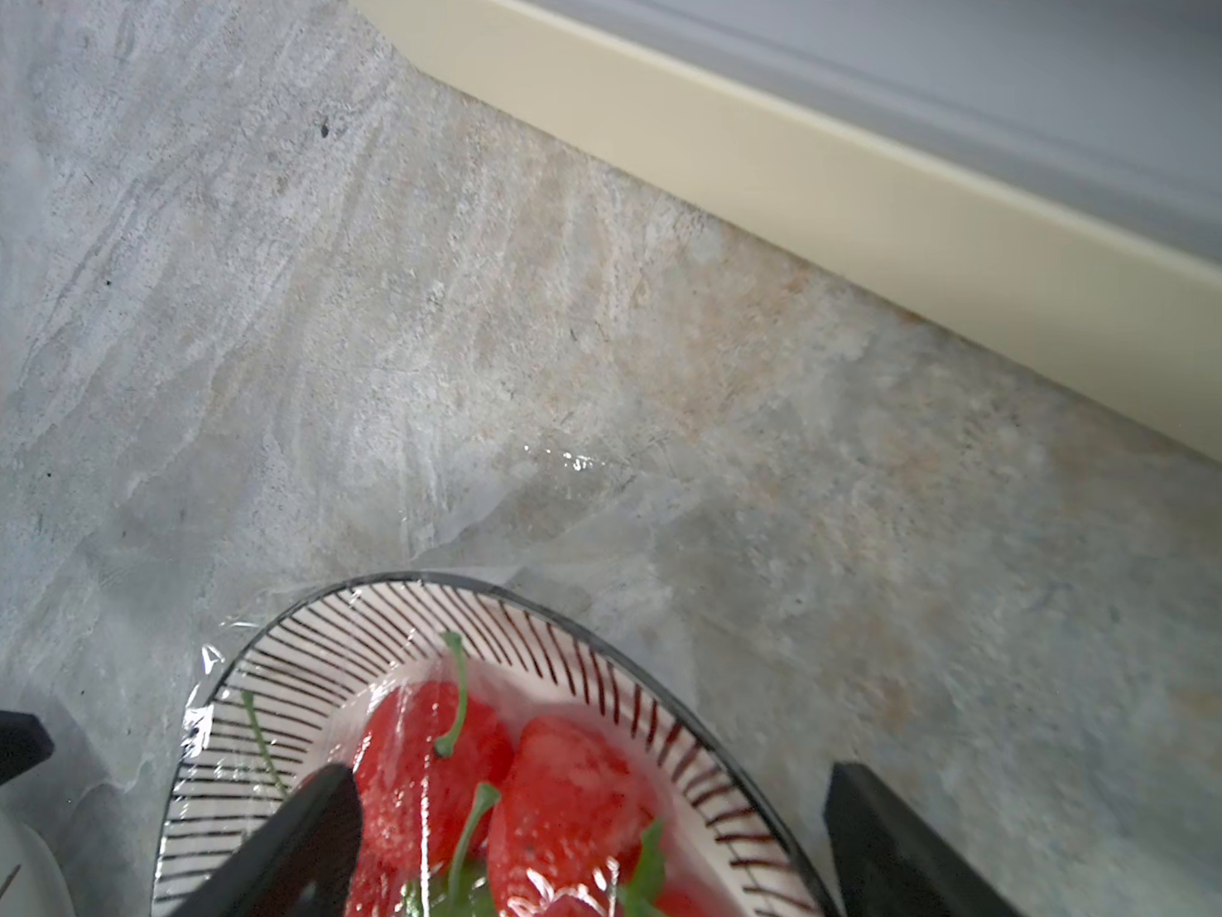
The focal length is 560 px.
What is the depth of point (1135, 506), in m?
0.112
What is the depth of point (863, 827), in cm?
8.3
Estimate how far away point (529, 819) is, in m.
0.119
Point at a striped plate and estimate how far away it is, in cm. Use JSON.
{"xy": [353, 639], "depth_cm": 15.4}
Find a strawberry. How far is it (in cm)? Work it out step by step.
Position in the image: (574, 813)
Edge pixels: (492, 818), (630, 868)
Apparent size = √((630 − 492)² + (868 − 818)²) = 147 px
Actual size ≈ 3.1 cm
Depth = focal length × actual size / apparent size = 560 × 3.1 / 147 = 11.8 cm
